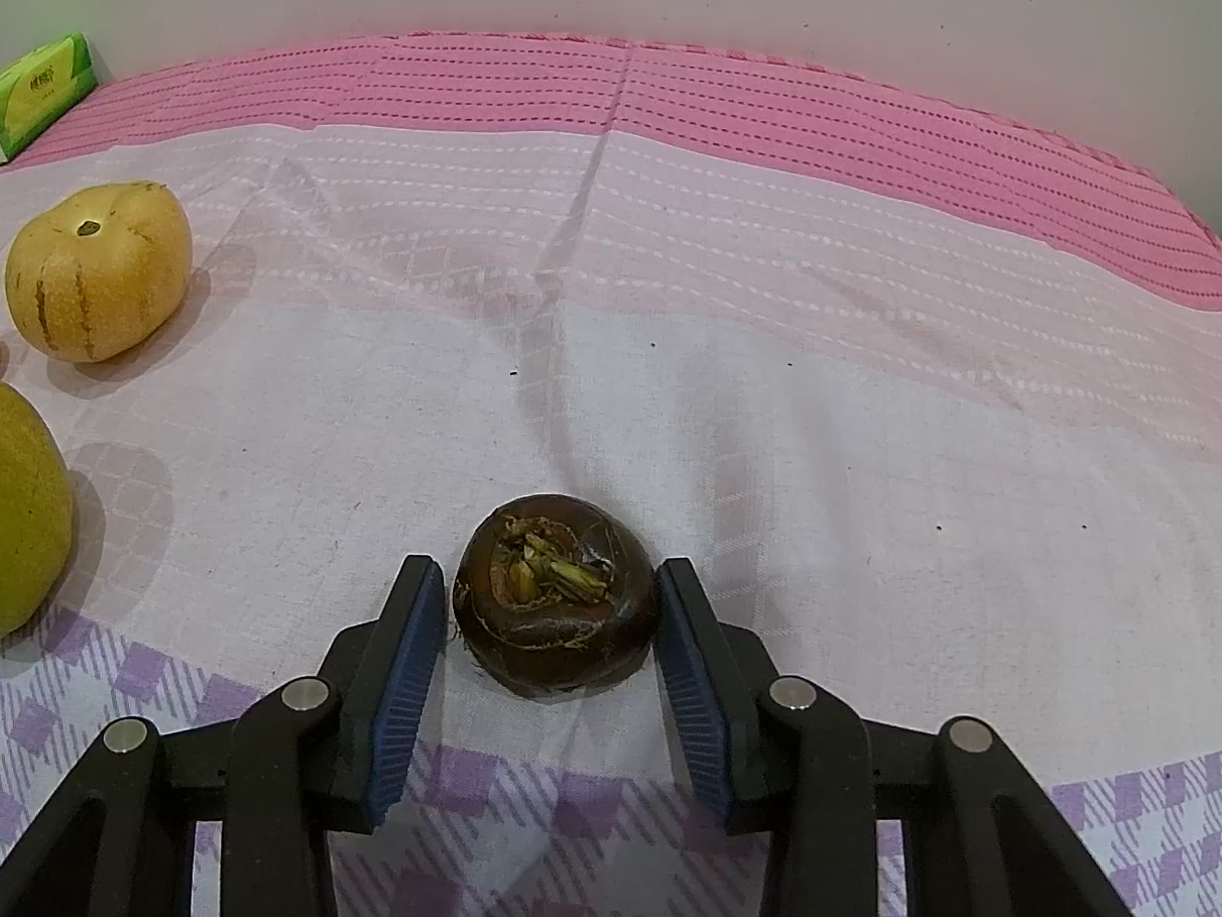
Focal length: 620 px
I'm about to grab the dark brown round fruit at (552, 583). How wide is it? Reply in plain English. The dark brown round fruit at (552, 583) measures 0.036 metres across.
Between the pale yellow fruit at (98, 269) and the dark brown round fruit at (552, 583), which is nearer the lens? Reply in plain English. Between the pale yellow fruit at (98, 269) and the dark brown round fruit at (552, 583), the nearer to the camera turns out to be the dark brown round fruit.
